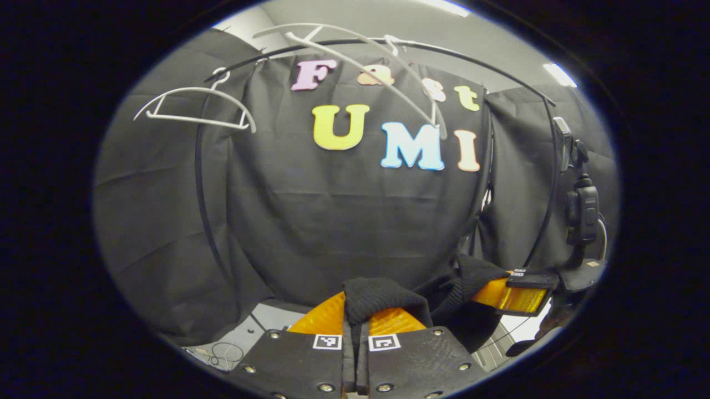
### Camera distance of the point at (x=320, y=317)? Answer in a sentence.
It's roughly 89 mm from the lens.

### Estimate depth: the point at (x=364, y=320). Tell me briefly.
Estimated at 90 mm.

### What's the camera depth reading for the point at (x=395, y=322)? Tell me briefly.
Around 85 mm.

